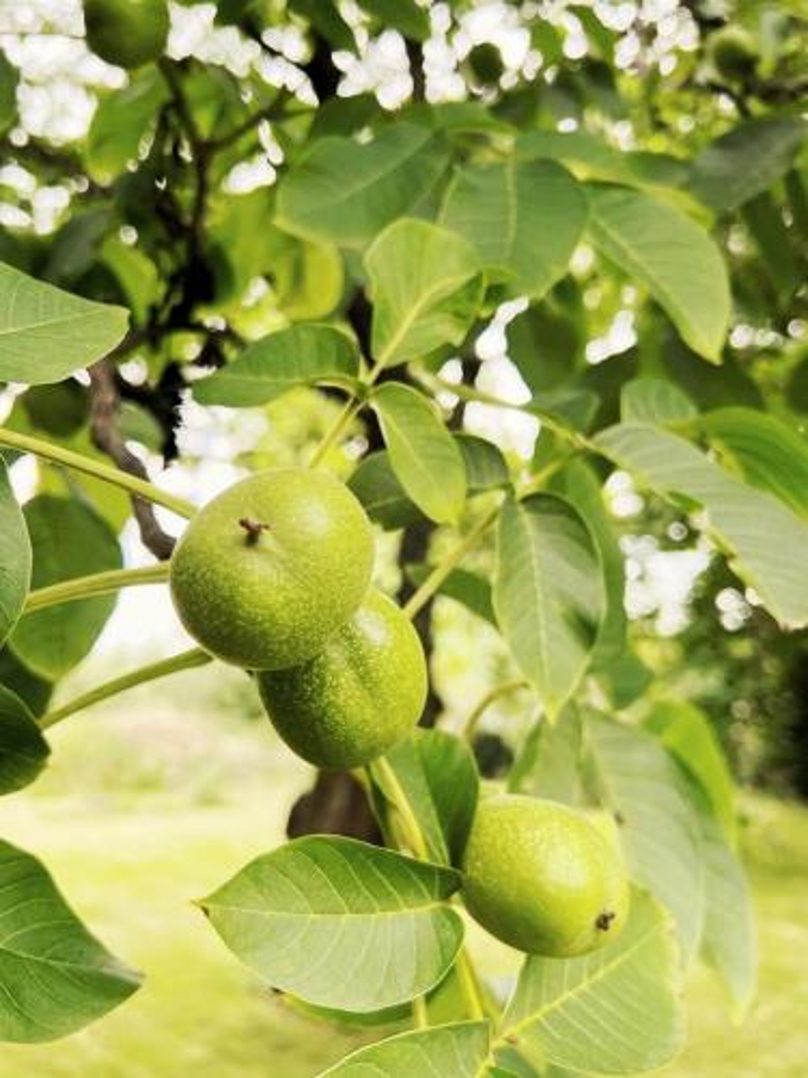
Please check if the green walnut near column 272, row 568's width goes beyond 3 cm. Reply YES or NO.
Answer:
YES
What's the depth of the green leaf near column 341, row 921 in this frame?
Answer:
40.4 cm
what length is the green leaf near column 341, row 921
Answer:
5.7 cm
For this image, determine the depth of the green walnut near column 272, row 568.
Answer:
39.5 cm
